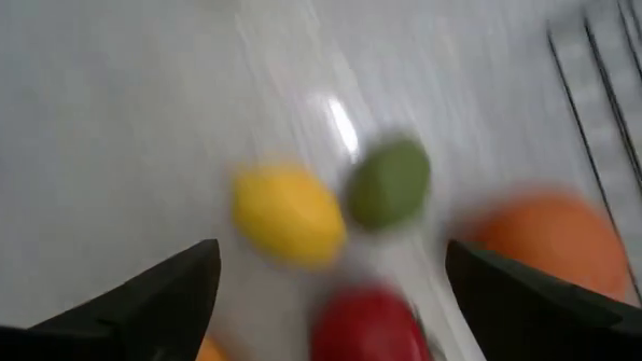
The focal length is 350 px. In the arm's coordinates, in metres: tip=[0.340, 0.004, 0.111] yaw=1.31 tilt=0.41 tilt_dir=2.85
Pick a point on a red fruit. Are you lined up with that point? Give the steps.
Red fruit: at (370, 350)
Spot straight below the gripper: (318, 237)
Gap right in the image ~ 0.025 m
Gap up in the image ~ -0.053 m
Image right, in the arm's axes = (cos(yaw), sin(yaw)) = (cos(1.31), sin(1.31)) = (0.258, 0.966)
Image up, in the arm's axes = (-sin(yaw), cos(yaw)) = (-0.966, 0.258)
Move = gap right * image right + gap up * image up = 0.025 * (0.258, 0.966) + (-0.053) * (-0.966, 0.258) = (0.058, 0.010) m
New position = tip + move = (0.340, 0.004) + (0.058, 0.010) = (0.398, 0.014) m
Length of the move = sqrt(0.058**2 + 0.010**2) = 0.059 m
Lined up (within 0.02 m)? 0.059 >= 0.02, so no
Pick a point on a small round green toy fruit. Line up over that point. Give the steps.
Small round green toy fruit: at (389, 181)
Spot straight below the gripper: (318, 237)
Gap right in the image ~ 0.039 m
Gap up in the image ~ 0.030 m
Image right, in the arm's axes = (cos(yaw), sin(yaw)) = (cos(1.31), sin(1.31)) = (0.258, 0.966)
Image up, in the arm's axes = (-sin(yaw), cos(yaw)) = (-0.966, 0.258)
Move = gap right * image right + gap up * image up = 0.039 * (0.258, 0.966) + 0.030 * (-0.966, 0.258) = (-0.019, 0.045) m
New position = tip + move = (0.340, 0.004) + (-0.019, 0.045) = (0.321, 0.049) m
Length of the move = sqrt((-0.019)**2 + 0.045**2) = 0.049 m
Lined up already (within 0.02 m)? 0.049 >= 0.02, so no
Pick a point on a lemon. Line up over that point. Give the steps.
Lemon: at (287, 210)
Spot straight below the gripper: (318, 237)
Gap right in the image ~ -0.017 m
Gap up in the image ~ 0.014 m
Image right, in the arm's axes = (cos(yaw), sin(yaw)) = (cos(1.31), sin(1.31)) = (0.258, 0.966)
Image up, in the arm's axes = (-sin(yaw), cos(yaw)) = (-0.966, 0.258)
Move = gap right * image right + gap up * image up = -0.017 * (0.258, 0.966) + 0.014 * (-0.966, 0.258) = (-0.018, -0.013) m
New position = tip + move = (0.340, 0.004) + (-0.018, -0.013) = (0.322, -0.009) m
Length of the move = sqrt((-0.018)**2 + (-0.013)**2) = 0.022 m
Lined up already (within 0.02 m)? 0.022 >= 0.02, so no
